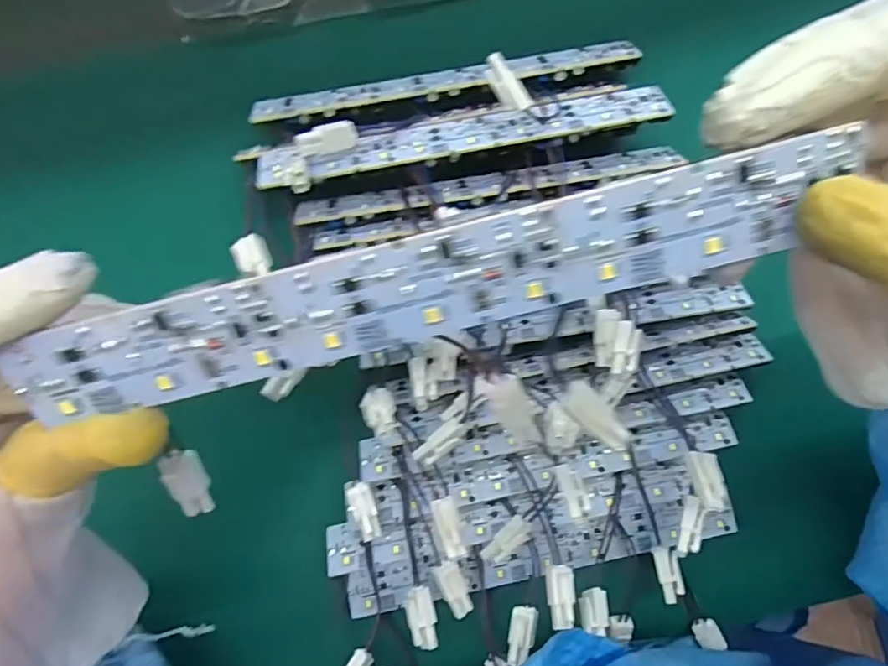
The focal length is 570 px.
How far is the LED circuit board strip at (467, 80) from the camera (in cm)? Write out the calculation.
Edges: (247, 118), (640, 51)
Physical span ~ 20.2 cm
Apparent span = sqrt((640 - 247)**2 + (118 - 51)**2) = 399 px
Distance = focal length * physical span / apparent span = 570 * 20.2 / 399 = 28.9 cm
